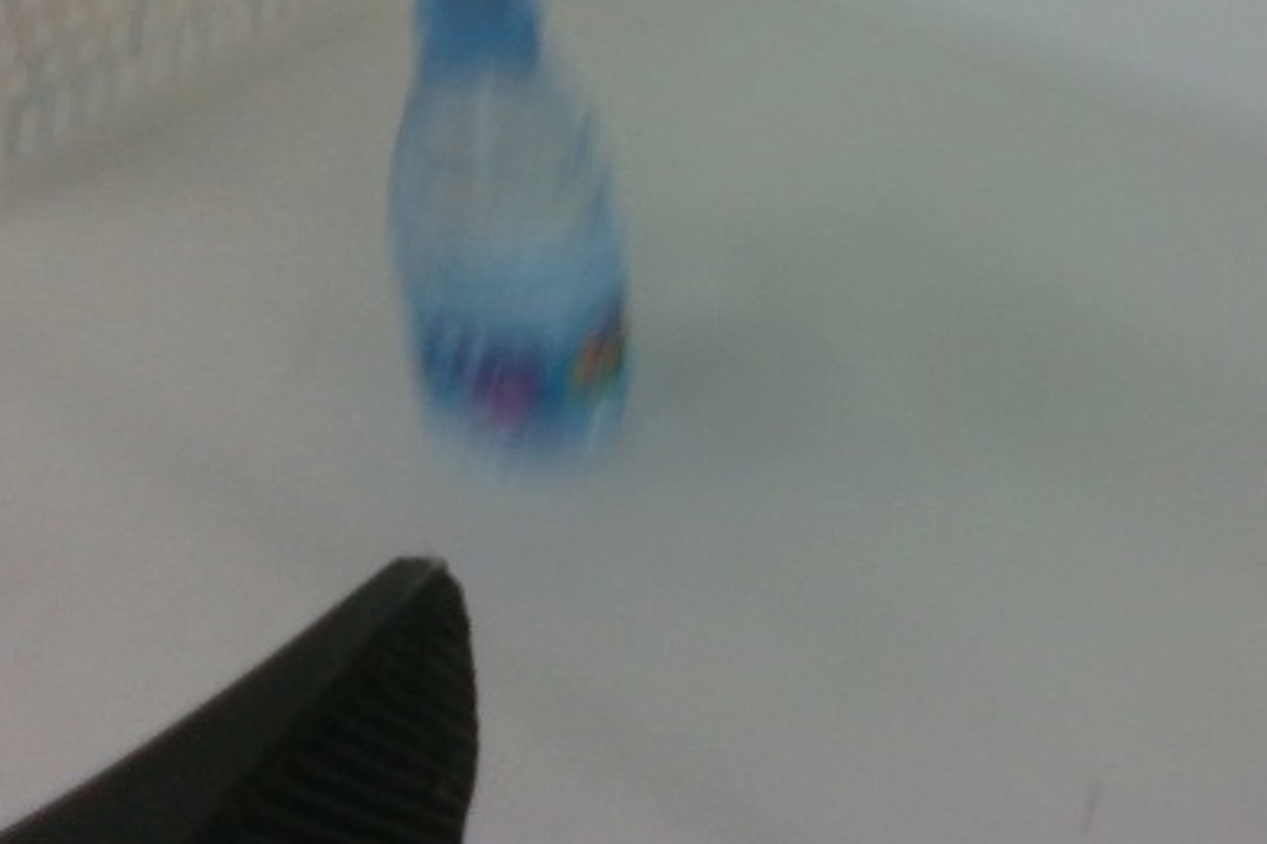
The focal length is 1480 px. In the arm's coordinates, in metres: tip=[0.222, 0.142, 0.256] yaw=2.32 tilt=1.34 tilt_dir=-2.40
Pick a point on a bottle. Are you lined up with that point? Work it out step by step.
Bottle: at (518, 224)
Spot straight below the gripper: below the image
Gap right in the image ≈ -0.087 m
Gap up in the image ≈ 0.250 m
Image right, in the arm's axes = (cos(yaw), sin(yaw)) = (cos(2.32), sin(2.32)) = (-0.681, 0.732)
Image up, in the arm's axes = (-sin(yaw), cos(yaw)) = (-0.732, -0.681)
Move = gap right × image right + gap up × image up = -0.087 × (-0.681, 0.732) + 0.250 × (-0.732, -0.681) = (-0.124, -0.234) m
Target = tip + move = (0.222, 0.142) + (-0.124, -0.234) = (0.098, -0.092) m
Length of the move = √((-0.124)² + (-0.234)²) = 0.265 m
Lined up (within 0.02 m)? 0.265 ≥ 0.02, so no
